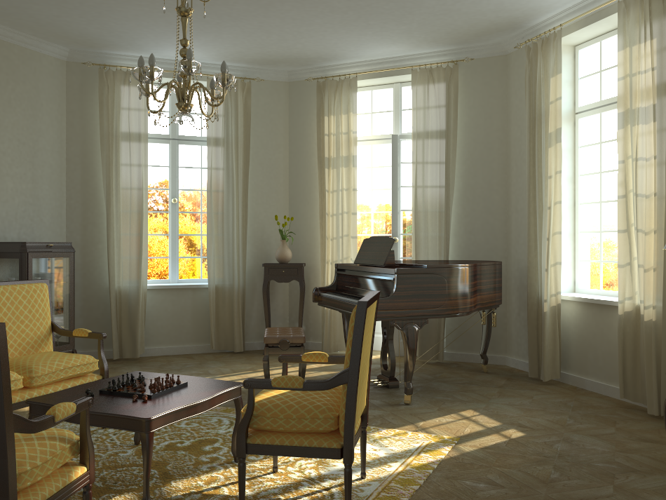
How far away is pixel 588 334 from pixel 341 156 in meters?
3.52

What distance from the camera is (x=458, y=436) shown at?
4.40 m

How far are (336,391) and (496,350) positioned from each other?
13.6 ft

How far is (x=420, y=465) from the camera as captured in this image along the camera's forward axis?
12.4 ft

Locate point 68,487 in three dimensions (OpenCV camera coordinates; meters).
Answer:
(-1.07, 0.96, 2.53)

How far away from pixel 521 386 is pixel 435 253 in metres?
1.86

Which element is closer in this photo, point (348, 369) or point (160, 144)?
point (348, 369)

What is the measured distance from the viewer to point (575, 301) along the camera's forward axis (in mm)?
5955

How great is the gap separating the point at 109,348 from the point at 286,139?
3407 millimetres

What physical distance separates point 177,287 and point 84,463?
5030 mm

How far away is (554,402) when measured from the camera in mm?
5351

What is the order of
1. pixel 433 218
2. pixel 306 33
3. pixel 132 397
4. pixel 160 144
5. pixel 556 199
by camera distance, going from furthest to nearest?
pixel 160 144
pixel 433 218
pixel 306 33
pixel 556 199
pixel 132 397

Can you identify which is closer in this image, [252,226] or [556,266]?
[556,266]

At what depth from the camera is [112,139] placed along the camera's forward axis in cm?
727

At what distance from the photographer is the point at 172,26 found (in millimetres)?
6405

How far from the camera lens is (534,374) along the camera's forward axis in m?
6.21

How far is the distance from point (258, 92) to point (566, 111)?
12.4 ft

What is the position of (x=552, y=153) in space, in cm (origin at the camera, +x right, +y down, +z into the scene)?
(210, -92, 592)

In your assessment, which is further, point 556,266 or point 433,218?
point 433,218

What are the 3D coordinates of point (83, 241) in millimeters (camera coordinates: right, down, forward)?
(-2934, -99, 7312)

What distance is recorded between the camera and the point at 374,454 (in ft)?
13.2

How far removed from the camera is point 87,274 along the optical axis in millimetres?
7331

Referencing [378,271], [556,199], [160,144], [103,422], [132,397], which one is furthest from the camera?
[160,144]
